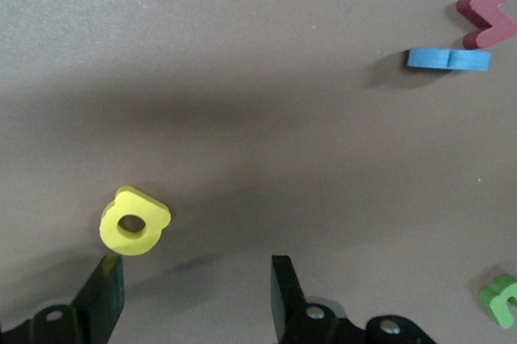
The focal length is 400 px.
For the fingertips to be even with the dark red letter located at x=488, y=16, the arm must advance 2.2 cm.
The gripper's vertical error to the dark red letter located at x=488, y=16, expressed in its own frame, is 10.9 cm up.
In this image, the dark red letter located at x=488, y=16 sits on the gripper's right.
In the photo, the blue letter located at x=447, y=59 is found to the right of the gripper.
